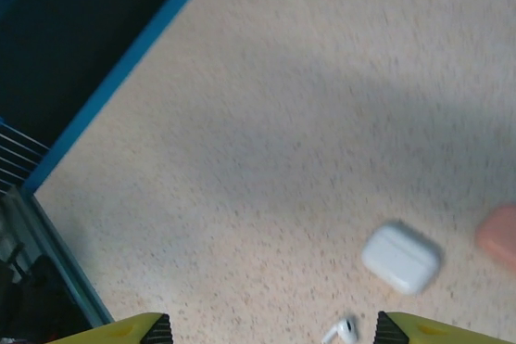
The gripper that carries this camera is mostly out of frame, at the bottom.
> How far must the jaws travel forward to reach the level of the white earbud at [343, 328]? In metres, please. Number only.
0.154
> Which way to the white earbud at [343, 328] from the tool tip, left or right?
right
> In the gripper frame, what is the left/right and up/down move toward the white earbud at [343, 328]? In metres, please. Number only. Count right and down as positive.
[0.061, 0.161]
